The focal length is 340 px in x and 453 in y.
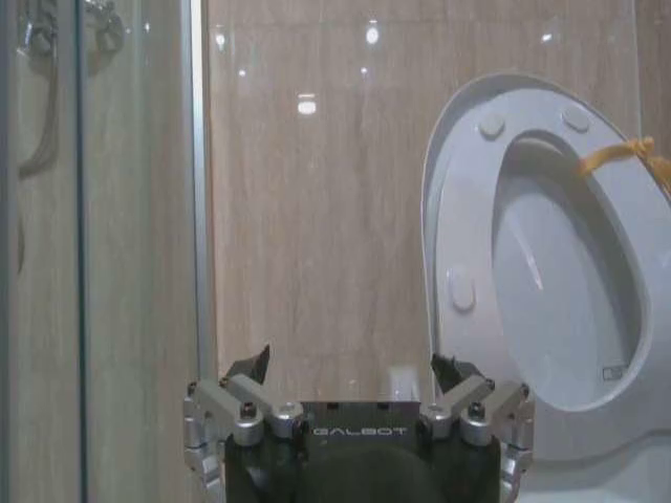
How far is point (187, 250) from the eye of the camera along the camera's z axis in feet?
2.292

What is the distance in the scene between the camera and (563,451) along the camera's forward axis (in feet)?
1.516

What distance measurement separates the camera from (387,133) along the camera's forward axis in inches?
31.70

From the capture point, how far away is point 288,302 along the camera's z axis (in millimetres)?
757

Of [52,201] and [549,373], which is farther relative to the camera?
[52,201]

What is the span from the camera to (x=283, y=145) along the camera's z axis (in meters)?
0.789

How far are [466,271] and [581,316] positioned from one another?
0.224 meters

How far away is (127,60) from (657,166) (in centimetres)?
96.9

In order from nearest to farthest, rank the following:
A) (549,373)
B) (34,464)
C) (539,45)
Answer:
(549,373) < (34,464) < (539,45)

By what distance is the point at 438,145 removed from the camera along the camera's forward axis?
0.526 m

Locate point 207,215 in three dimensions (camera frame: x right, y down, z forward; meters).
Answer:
(-0.284, -0.069, 0.736)

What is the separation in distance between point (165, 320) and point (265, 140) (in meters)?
0.363

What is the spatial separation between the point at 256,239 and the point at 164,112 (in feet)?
0.934

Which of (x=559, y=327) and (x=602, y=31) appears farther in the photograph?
(x=602, y=31)

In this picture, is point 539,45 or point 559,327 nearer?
point 559,327

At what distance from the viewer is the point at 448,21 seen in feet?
2.710

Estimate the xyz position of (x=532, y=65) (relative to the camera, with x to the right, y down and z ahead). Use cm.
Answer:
(47.4, -35.2, 81.6)

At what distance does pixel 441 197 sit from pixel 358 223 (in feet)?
1.036

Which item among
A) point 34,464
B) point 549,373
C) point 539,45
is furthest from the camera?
point 539,45

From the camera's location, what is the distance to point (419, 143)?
2.639 ft

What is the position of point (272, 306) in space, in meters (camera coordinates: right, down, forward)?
(-0.146, 0.081, 0.752)

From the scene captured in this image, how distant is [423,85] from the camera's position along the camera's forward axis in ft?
2.672

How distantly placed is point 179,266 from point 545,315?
66.9 cm
